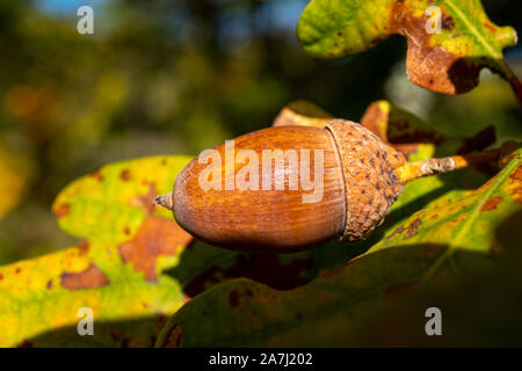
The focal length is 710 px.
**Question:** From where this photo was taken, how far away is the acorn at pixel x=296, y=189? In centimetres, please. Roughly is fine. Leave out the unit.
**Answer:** 9

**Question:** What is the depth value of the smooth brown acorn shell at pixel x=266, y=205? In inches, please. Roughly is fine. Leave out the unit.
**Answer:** 4

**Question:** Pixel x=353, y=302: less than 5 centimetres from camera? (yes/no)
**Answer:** no

